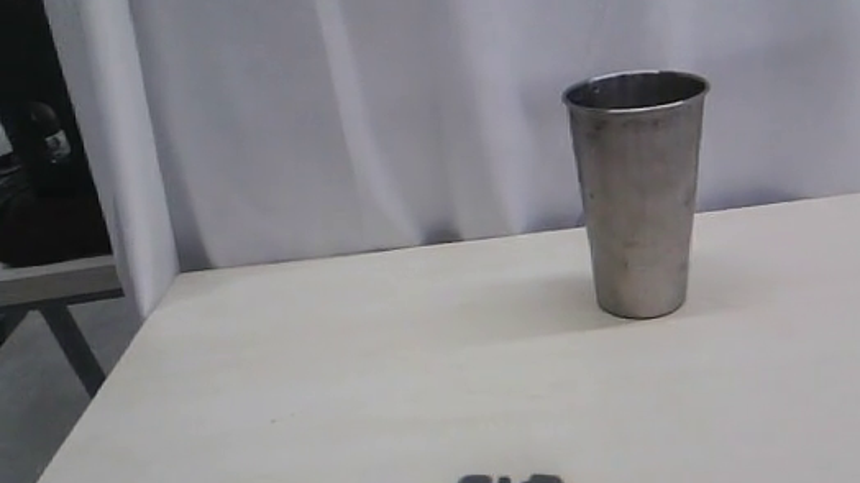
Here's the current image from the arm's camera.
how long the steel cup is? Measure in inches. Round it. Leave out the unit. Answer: 6
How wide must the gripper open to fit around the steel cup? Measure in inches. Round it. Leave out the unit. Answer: 3
